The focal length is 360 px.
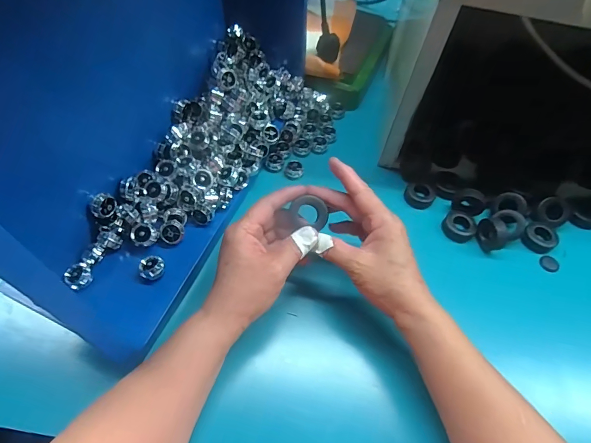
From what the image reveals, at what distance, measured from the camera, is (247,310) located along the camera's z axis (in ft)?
0.98

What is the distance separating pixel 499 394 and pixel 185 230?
32.0 cm

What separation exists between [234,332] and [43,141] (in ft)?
0.86

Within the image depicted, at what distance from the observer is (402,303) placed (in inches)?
12.00

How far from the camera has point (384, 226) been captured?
0.32 meters

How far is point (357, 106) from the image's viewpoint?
56.4 centimetres

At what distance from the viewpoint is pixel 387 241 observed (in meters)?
0.32

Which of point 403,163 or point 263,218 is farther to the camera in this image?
point 403,163

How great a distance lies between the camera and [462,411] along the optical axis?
0.916 feet

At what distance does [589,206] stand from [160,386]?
0.54 metres

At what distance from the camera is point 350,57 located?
22.91 inches

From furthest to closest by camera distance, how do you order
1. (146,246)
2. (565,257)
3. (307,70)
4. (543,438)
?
(307,70)
(565,257)
(146,246)
(543,438)

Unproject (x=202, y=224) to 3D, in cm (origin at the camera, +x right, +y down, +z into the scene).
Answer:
(-10.5, 0.4, 40.3)

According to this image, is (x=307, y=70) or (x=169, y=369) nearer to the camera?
(x=169, y=369)

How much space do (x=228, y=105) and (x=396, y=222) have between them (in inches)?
10.22

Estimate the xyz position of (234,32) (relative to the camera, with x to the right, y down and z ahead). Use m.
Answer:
(-0.084, -0.260, 0.491)

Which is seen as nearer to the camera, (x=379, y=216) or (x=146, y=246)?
(x=379, y=216)

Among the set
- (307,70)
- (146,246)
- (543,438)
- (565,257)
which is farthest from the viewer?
(307,70)

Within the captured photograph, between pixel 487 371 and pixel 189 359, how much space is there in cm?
23.0

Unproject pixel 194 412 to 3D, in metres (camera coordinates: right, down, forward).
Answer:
(-0.081, 0.152, 0.285)

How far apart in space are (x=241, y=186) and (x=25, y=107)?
0.713 ft

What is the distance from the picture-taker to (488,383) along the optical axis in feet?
0.90

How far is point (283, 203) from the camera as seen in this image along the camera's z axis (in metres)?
0.34
